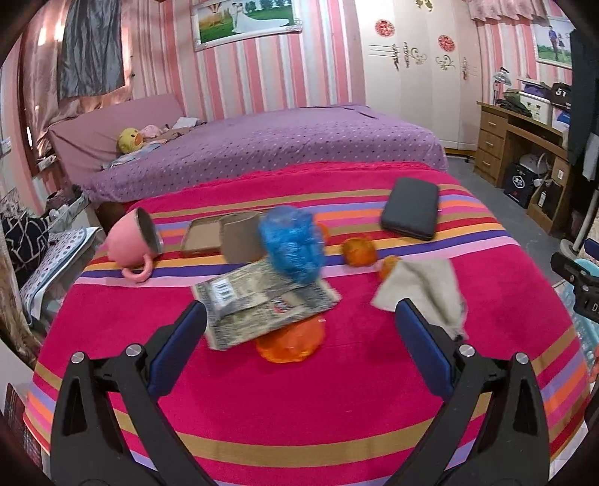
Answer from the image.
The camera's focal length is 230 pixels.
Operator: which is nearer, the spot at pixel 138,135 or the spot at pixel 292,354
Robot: the spot at pixel 292,354
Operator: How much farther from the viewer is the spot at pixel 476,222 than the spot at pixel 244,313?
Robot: 8.6 cm
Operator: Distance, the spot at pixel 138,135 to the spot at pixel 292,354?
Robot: 209.5 cm
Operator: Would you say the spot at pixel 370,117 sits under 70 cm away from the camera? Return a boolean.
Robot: false
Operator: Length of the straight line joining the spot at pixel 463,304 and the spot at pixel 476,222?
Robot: 20.4 cm
